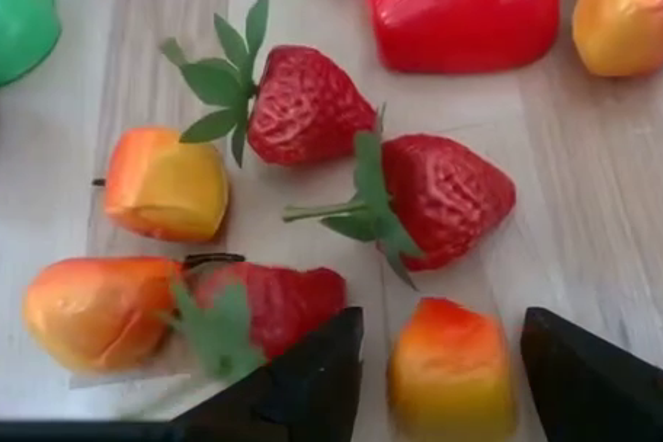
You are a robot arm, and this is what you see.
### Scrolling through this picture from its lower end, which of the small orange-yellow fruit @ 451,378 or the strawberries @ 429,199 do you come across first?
The small orange-yellow fruit.

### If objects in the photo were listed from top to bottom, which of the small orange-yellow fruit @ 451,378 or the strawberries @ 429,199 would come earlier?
The strawberries.

